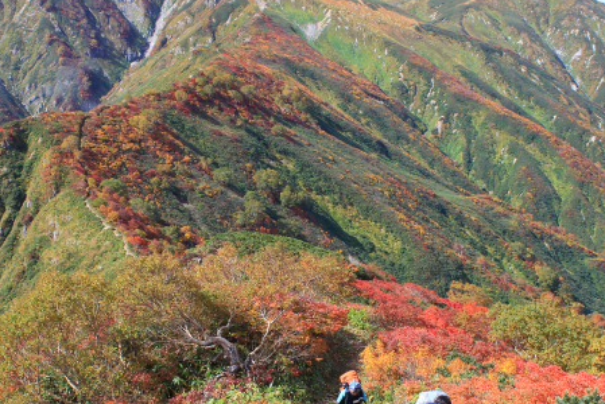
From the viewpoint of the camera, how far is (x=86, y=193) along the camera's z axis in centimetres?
4361

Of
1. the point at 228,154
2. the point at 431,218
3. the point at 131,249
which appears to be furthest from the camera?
the point at 431,218

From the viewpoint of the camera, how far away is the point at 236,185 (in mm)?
58469

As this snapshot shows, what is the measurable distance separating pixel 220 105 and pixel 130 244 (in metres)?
40.8

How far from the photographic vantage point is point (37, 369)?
13.9 m

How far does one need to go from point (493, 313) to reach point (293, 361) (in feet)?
62.0

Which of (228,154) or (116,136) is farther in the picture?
(228,154)

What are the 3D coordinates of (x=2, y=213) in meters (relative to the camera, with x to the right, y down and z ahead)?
(-27.61, 1.07, 49.16)

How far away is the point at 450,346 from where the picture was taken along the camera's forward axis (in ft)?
60.5

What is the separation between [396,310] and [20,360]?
15048 millimetres

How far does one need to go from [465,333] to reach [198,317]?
43.6 ft

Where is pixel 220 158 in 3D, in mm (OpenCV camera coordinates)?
(-9316, -4838, 61741)

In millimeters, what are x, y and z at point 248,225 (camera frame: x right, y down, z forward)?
(-5064, 2242, 50633)

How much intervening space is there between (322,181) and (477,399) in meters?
59.6

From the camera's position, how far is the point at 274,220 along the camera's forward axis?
55238 mm

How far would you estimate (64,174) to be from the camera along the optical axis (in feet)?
152

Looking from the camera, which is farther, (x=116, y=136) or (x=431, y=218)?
(x=431, y=218)

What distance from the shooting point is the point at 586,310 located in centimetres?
7950

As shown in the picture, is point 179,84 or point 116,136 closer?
point 116,136

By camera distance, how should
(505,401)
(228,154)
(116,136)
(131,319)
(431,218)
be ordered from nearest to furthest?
(505,401) → (131,319) → (116,136) → (228,154) → (431,218)

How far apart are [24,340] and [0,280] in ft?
107

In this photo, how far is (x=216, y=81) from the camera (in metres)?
77.5

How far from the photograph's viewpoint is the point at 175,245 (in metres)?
37.5
